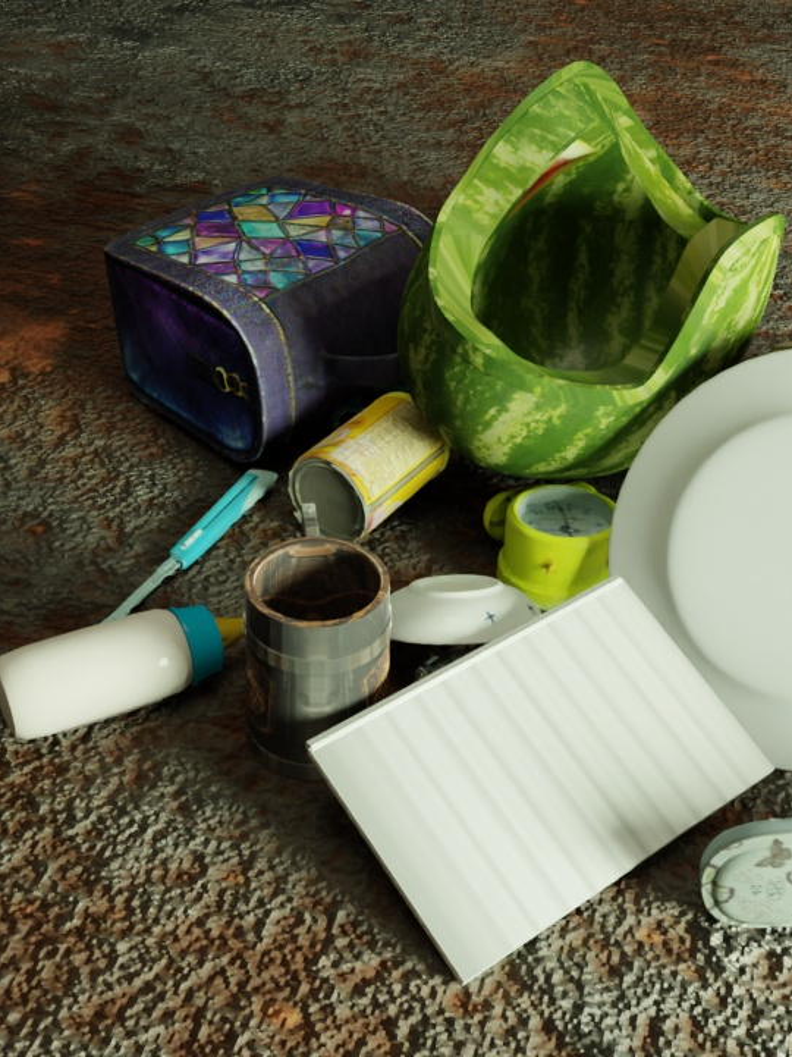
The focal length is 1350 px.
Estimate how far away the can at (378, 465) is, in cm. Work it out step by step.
Edges: (305, 534), (437, 433)
Real size across the view ≈ 11.2 cm
Apparent size = √((437 − 305)² + (534 − 433)²) = 166 px
Depth = focal length × real size / apparent size = 1350 × 11.2 / 166 = 91.1 cm
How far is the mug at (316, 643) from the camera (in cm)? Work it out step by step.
Edges: (316, 536), (316, 779)
Real size across the view ≈ 13.3 cm
Apparent size = 779 − 536 = 243 px
Depth = focal length × real size / apparent size = 1350 × 13.3 / 243 = 73.9 cm
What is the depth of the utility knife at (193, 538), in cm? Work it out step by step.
Edges: (118, 618), (267, 470)
Real size across the view ≈ 13.4 cm
Apparent size = √((267 − 118)² + (618 − 470)²) = 210 px
Depth = focal length × real size / apparent size = 1350 × 13.4 / 210 = 86.1 cm
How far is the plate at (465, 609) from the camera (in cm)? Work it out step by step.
Edges: (391, 609), (539, 609)
Real size across the view ≈ 8.8 cm
Apparent size = 539 − 391 = 148 px
Depth = focal length × real size / apparent size = 1350 × 8.8 / 148 = 80.3 cm
